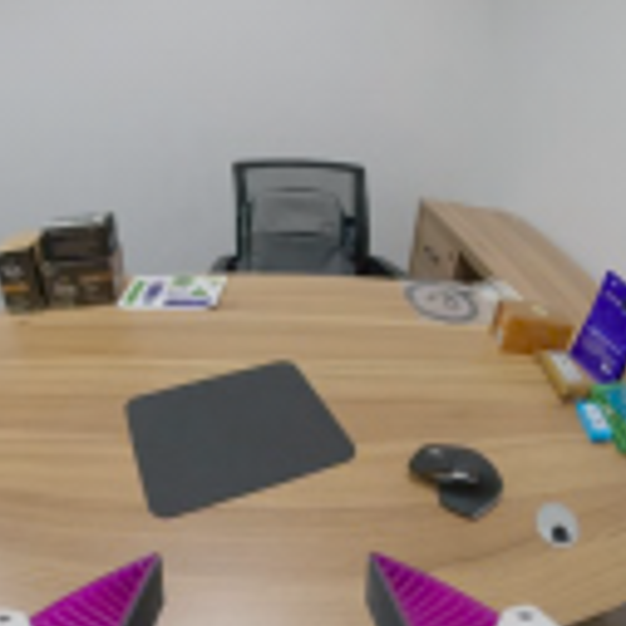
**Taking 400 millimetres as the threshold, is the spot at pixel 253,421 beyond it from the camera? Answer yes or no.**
Yes

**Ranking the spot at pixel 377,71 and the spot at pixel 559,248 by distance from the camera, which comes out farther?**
The spot at pixel 377,71

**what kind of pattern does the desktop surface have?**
It has a light wood grain pattern.

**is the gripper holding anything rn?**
No, it's empty.

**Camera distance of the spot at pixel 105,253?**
732 millimetres

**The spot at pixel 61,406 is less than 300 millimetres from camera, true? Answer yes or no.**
No

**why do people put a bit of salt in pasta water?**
It seasons the pasta as it cooks.

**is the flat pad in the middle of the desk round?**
No, it's rectangular with rounded corners.

